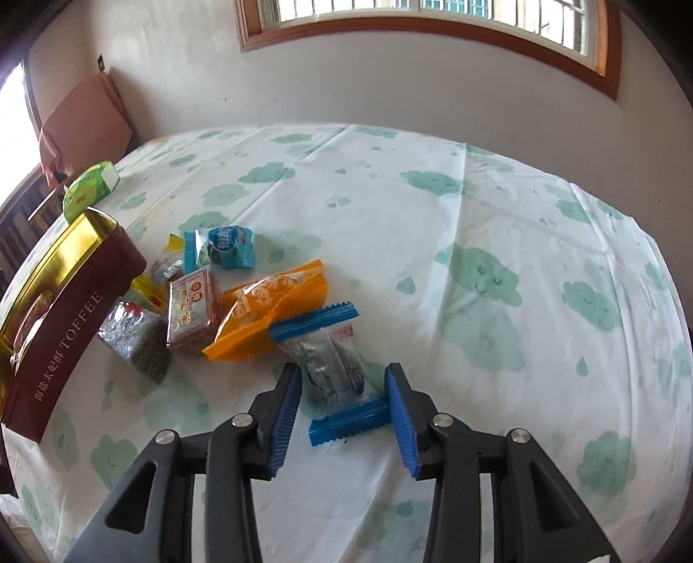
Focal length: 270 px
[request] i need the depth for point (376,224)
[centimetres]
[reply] Depth: 19.7 cm.
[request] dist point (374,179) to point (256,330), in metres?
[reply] It comes to 0.193 m.
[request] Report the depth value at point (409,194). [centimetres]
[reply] Roughly 22.0 cm from the viewpoint.
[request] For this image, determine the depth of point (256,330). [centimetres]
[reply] Close to 11.6 cm.
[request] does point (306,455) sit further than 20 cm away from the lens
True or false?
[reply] False.
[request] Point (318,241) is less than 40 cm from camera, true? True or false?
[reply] True.
